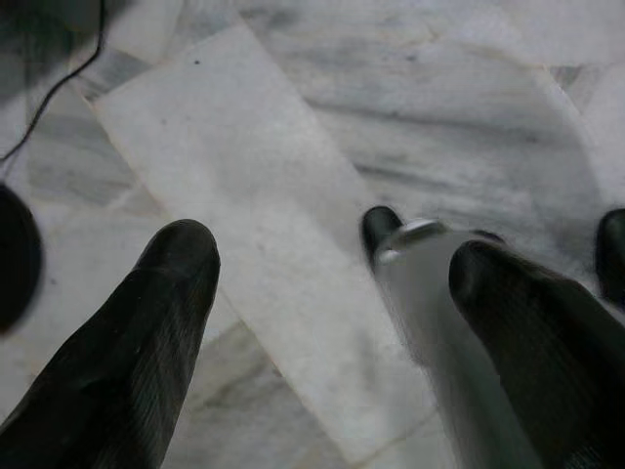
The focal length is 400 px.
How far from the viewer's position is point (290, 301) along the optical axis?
619 millimetres

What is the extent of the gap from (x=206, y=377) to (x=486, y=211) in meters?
0.51

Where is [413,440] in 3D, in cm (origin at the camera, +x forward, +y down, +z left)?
(61.4, 31.9, -15.1)

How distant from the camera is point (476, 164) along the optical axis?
60.4 centimetres

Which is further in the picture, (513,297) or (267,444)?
(267,444)

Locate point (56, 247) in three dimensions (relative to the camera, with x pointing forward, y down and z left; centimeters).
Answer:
(64.8, 2.1, 42.8)

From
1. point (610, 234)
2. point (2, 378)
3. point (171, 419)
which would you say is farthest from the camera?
point (2, 378)

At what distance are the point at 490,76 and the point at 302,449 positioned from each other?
2.126 feet

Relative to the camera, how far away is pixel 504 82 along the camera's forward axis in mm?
598

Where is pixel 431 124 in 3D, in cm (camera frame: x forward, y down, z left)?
(60.5, -16.8, -17.5)

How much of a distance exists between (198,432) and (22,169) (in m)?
0.52

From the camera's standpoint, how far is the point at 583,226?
597 mm

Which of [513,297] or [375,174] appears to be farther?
[375,174]

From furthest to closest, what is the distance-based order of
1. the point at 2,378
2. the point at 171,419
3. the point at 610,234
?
1. the point at 2,378
2. the point at 610,234
3. the point at 171,419

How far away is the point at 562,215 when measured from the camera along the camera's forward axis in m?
0.60

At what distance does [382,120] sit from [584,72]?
0.31 m

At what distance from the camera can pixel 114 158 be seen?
63.2cm

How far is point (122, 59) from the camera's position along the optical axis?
623 millimetres

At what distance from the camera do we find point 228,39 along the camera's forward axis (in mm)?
614

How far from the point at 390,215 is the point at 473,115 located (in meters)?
0.20

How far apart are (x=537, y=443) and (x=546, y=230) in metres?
0.62

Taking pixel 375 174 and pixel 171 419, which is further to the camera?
pixel 375 174

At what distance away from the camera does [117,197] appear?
2.085 feet
